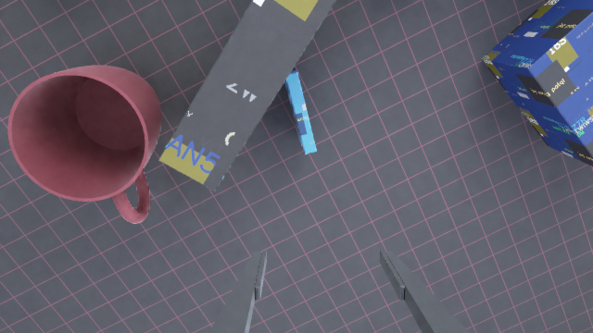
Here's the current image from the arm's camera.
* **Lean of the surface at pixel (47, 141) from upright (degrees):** 4 deg
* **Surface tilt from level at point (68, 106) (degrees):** 79 deg
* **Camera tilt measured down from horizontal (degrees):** 71 deg
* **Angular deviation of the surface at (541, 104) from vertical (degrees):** 0 deg
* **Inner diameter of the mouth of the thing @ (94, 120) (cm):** 8.5 cm
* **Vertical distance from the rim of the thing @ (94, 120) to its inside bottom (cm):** 9.3 cm
